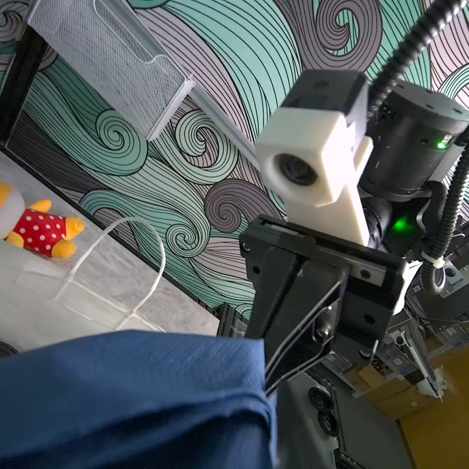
For the next grasp on the blue napkin near 204,407, shift left or shift right?
(A) left
(B) right
A
